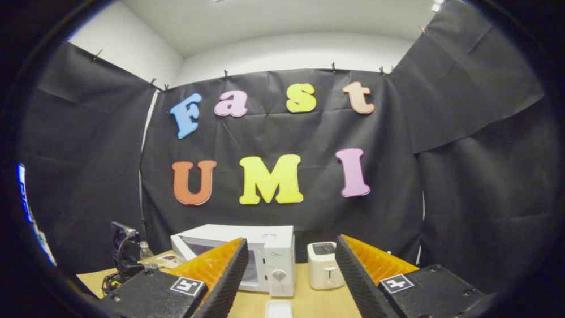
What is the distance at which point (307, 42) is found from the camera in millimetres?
1501

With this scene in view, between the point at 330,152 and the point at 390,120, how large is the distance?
1.621 ft

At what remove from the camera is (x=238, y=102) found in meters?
1.142

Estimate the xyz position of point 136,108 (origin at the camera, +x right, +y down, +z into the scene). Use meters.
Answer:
(-1.113, -0.461, 0.997)

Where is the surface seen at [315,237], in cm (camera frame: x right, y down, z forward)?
(17.8, 47.8, 88.0)

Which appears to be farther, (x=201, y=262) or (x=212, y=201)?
(x=212, y=201)

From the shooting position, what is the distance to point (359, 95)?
1.071 metres

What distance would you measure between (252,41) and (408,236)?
2.473 metres

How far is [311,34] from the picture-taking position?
157.3 centimetres

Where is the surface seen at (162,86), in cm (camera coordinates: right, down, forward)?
(-105.5, -74.4, 121.2)

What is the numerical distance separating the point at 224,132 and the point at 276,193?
0.535m

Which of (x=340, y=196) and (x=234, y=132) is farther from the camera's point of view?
(x=234, y=132)

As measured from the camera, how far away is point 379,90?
1.054m

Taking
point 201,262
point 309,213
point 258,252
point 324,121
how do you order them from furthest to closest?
point 324,121, point 309,213, point 258,252, point 201,262

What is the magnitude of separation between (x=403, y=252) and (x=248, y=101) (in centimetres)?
150.8

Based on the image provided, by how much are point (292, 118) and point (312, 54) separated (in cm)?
90.6

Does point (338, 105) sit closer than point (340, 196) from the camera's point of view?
No

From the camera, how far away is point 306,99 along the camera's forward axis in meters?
1.112

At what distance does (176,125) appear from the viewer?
3.562 feet

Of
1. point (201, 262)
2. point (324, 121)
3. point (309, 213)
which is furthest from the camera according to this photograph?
point (324, 121)

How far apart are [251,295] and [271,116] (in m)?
1.056

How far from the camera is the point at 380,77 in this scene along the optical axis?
109.2 centimetres

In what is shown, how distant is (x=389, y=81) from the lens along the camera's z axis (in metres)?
1.068
